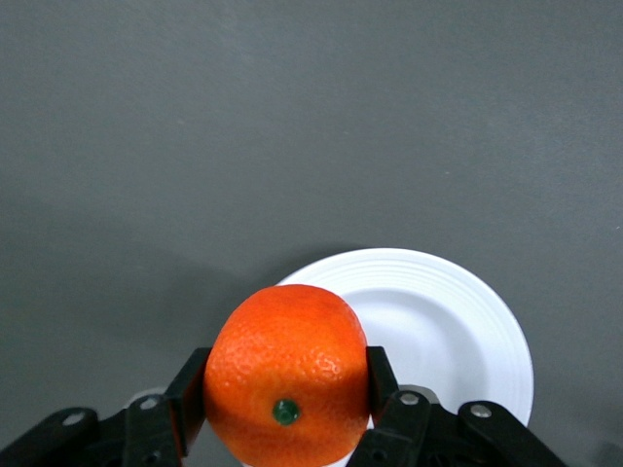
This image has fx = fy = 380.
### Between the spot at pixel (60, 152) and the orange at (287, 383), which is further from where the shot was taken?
The spot at pixel (60, 152).

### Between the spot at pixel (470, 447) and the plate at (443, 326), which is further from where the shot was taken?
The plate at (443, 326).

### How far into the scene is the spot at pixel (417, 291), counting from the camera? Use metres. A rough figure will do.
About 0.27 m.

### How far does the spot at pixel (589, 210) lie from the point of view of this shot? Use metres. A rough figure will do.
About 0.29 m.

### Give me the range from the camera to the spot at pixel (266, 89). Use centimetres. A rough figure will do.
About 27 cm.

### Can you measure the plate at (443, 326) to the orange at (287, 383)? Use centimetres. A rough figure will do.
About 18 cm.

